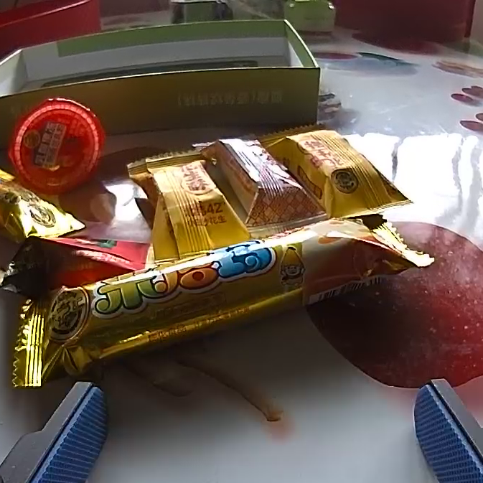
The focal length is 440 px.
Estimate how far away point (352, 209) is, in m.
0.173
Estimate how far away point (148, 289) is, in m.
0.125
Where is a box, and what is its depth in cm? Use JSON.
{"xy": [250, 75], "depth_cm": 23.2}
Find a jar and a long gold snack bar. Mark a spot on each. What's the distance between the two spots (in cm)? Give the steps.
Jar: at (190, 1), depth ≈ 39.0 cm
Long gold snack bar: at (79, 328), depth ≈ 11.9 cm
Difference across the image ≈ 29.1 cm
Depth difference = 39.0 - 11.9 = 27.1 cm
Total distance = √(difference across the image² + depth difference²) = √(29.1² + 27.1²) = 39.8 cm
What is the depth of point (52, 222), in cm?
16.3
